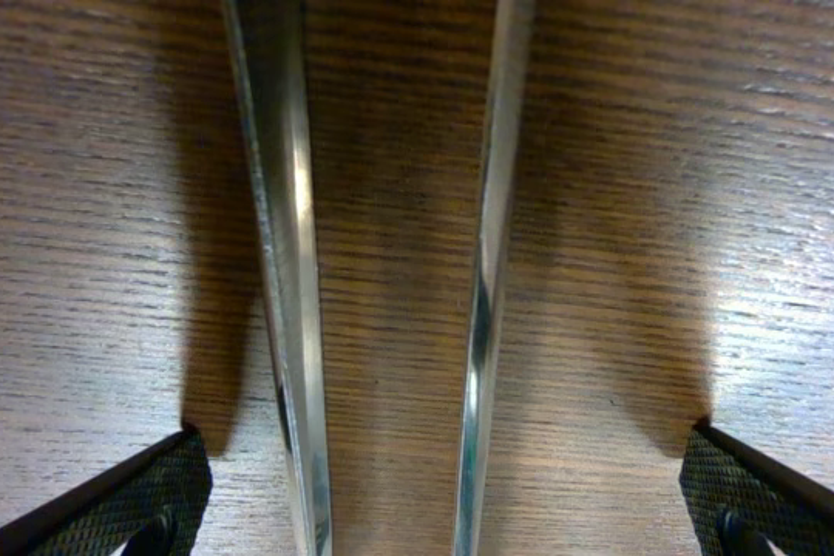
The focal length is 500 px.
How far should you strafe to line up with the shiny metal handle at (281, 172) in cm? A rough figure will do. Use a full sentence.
The off-center distance of the shiny metal handle at (281, 172) from the gripper centerline is 2cm to the left.
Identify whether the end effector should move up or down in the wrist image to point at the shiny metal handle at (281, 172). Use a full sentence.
In image space, the end effector points at the shiny metal handle at (281, 172) after moving up.
